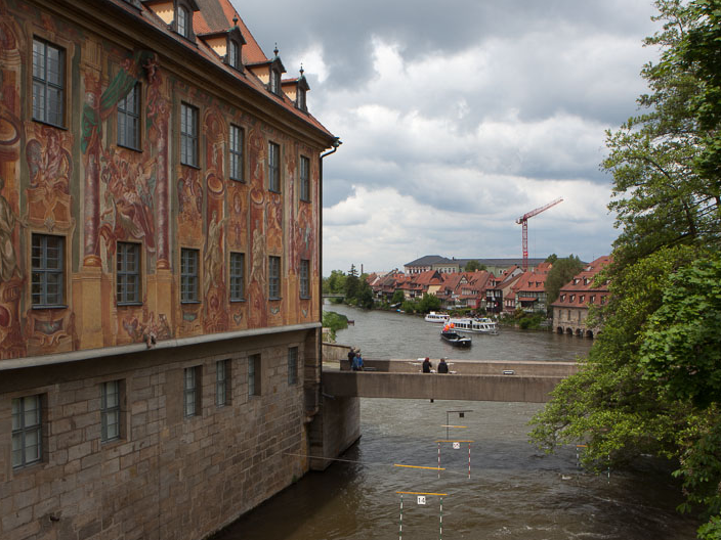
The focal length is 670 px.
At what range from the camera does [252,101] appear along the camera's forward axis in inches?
686

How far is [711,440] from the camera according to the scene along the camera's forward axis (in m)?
11.4

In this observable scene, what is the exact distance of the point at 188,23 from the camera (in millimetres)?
15413

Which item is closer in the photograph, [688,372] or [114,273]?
[688,372]

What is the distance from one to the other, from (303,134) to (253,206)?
4.14 meters

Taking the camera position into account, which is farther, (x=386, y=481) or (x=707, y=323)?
(x=386, y=481)

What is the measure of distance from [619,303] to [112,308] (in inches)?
514

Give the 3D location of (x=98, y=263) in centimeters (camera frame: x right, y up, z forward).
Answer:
(-474, 12, 1202)

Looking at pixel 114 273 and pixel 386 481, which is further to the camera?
pixel 386 481

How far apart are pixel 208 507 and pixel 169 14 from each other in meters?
11.4

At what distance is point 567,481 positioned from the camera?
2231 centimetres

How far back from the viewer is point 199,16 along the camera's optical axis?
19.2 meters

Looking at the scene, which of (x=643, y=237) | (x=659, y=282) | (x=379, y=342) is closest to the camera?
(x=659, y=282)

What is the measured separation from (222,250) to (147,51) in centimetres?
487

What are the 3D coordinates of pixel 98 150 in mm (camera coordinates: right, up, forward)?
(-4726, 2151, 12021)

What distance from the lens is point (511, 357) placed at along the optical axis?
56.0 m

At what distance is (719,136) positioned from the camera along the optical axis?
9277 millimetres

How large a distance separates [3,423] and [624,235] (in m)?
16.6

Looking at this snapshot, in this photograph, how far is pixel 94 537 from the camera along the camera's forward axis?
11884mm

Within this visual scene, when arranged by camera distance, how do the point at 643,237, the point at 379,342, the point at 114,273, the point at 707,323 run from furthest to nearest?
the point at 379,342 > the point at 643,237 > the point at 114,273 > the point at 707,323

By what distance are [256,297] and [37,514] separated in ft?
27.1

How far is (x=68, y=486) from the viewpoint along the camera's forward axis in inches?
444

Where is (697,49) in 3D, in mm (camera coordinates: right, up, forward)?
(4721, 3090, 9642)
